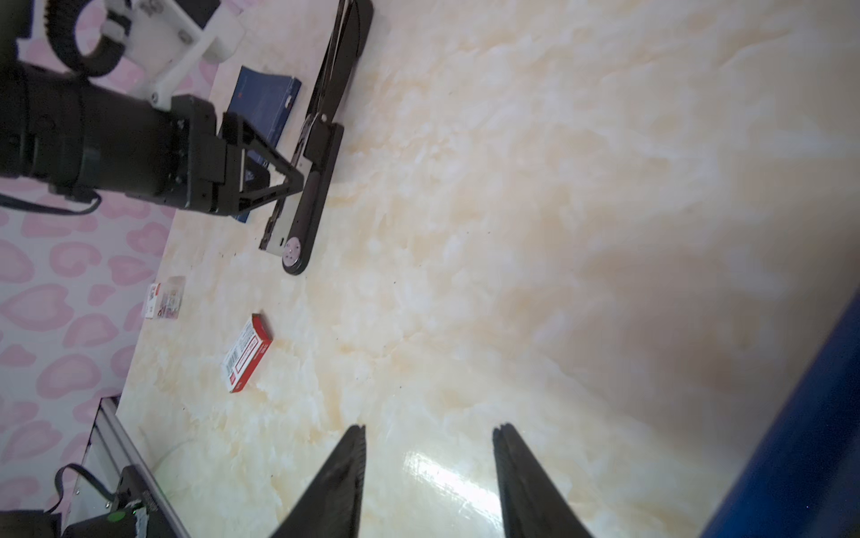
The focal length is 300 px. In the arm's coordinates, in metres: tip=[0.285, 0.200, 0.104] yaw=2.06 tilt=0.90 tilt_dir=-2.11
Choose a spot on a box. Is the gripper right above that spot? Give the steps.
Box: at (249, 348)
Spot straight below the gripper: (518, 403)
Error right in the image ≈ -0.272 m
Error up in the image ≈ 0.035 m
Image right, in the arm's axes = (cos(yaw), sin(yaw)) = (cos(2.06), sin(2.06)) = (-0.470, 0.883)
Image up, in the arm's axes = (-sin(yaw), cos(yaw)) = (-0.883, -0.470)
Move = error right × image right + error up × image up = -0.272 × (-0.470, 0.883) + 0.035 × (-0.883, -0.470) = (0.097, -0.257) m
New position = tip + move = (0.285, 0.200) + (0.097, -0.257) = (0.382, -0.057) m
Length of the move = √(0.097² + (-0.257)²) = 0.275 m
Lined up (within 0.02 m)? 0.275 ≥ 0.02, so no
